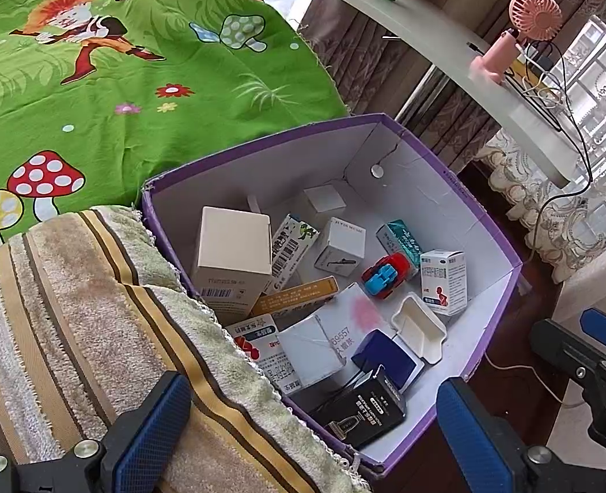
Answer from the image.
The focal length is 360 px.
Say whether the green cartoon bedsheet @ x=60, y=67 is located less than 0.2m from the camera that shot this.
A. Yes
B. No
B
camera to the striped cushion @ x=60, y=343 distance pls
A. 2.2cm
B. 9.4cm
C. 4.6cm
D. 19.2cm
B
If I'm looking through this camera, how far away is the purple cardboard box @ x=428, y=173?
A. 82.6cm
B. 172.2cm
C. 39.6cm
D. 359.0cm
C
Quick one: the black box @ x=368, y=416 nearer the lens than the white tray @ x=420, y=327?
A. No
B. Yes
B
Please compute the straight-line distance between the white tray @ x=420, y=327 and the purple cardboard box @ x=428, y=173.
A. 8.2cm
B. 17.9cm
B
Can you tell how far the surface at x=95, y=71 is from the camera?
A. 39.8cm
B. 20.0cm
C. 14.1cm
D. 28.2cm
D
